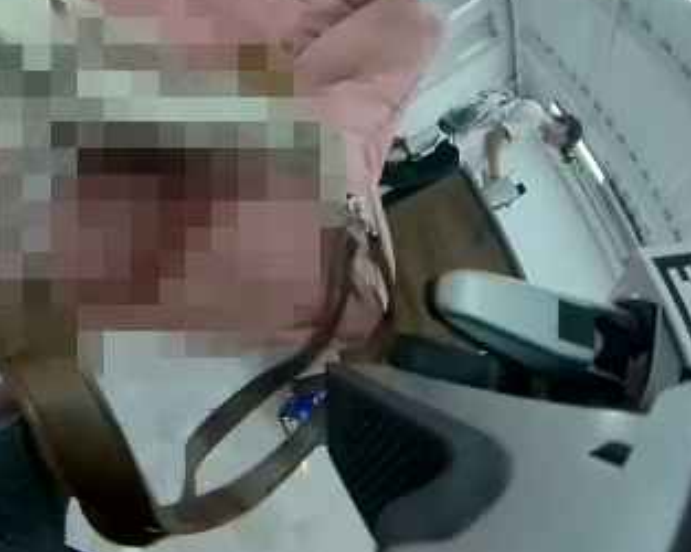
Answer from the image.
> how far between the point at (455, 179) and the point at (484, 78)
(Unit: inches) Just the number.
189.7
> What's the spatial distance between the point at (380, 135) and the point at (199, 409) in inches? Just the number.
27.1
> Of the two, the point at (486, 237) and the point at (486, 27), which is closest to the camera?
point at (486, 237)
